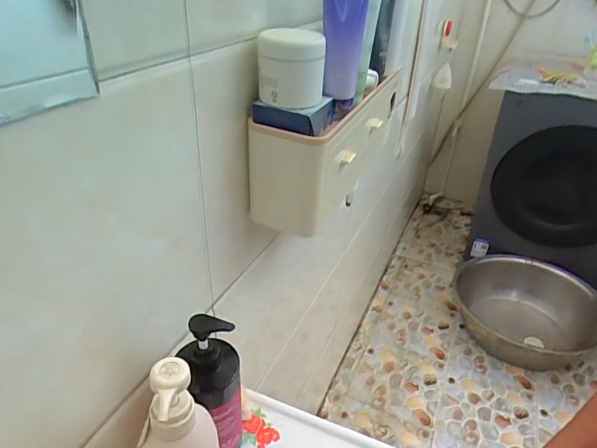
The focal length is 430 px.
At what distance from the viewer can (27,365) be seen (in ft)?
0.969

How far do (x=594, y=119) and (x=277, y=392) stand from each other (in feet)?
4.981

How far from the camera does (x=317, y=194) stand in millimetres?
523

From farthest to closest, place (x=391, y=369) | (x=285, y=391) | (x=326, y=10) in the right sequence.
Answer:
(x=391, y=369) > (x=285, y=391) > (x=326, y=10)

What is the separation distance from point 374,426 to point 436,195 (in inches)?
70.44

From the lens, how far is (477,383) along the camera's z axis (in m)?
1.569

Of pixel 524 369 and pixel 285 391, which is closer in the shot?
pixel 285 391

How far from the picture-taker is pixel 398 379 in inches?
61.45

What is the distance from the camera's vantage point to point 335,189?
557 mm

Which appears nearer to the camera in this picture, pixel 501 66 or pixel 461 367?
pixel 461 367

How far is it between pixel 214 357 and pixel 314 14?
1.496 feet

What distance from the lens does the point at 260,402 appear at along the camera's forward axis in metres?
0.569

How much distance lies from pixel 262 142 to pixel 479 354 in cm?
155.0

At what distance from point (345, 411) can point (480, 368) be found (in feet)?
1.882

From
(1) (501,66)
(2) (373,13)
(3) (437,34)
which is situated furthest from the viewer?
(1) (501,66)

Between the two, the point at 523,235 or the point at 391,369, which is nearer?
the point at 391,369

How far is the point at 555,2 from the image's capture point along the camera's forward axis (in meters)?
2.139

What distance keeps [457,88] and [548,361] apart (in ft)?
4.863

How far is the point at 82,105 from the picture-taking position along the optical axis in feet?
0.935

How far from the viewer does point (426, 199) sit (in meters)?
2.774

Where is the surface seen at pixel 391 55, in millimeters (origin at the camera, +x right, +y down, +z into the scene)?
(142, -258, 656)

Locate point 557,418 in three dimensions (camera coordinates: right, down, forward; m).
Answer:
(0.870, 0.652, 1.442)

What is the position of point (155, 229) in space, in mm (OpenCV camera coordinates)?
(-132, 5, 396)
